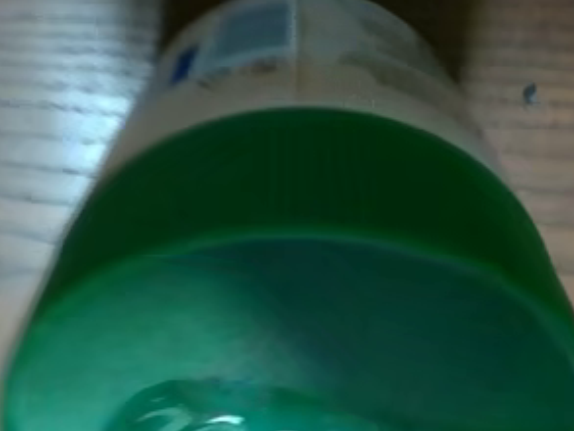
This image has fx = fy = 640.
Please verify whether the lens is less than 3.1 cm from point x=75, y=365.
Nope
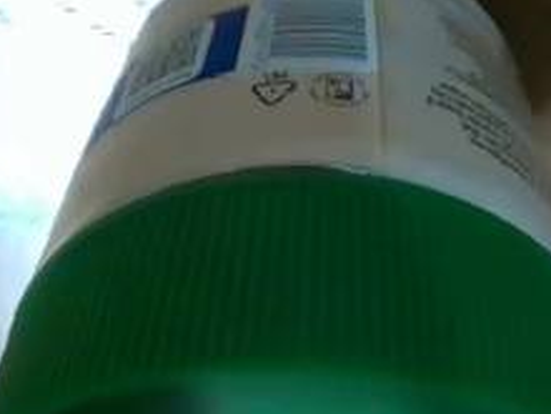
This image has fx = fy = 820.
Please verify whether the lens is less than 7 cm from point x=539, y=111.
Nope
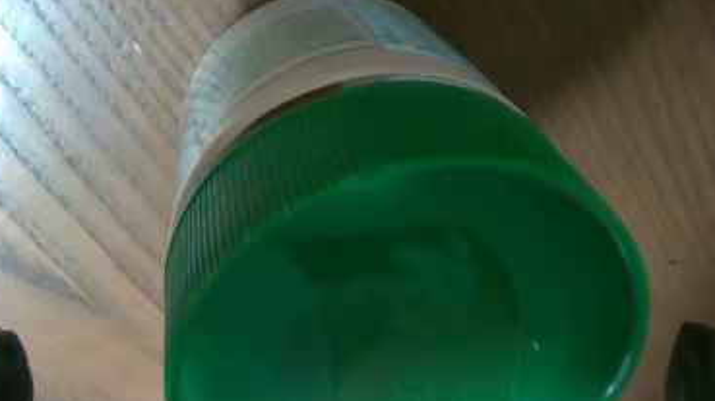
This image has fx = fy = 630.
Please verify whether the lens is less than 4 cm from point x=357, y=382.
Nope
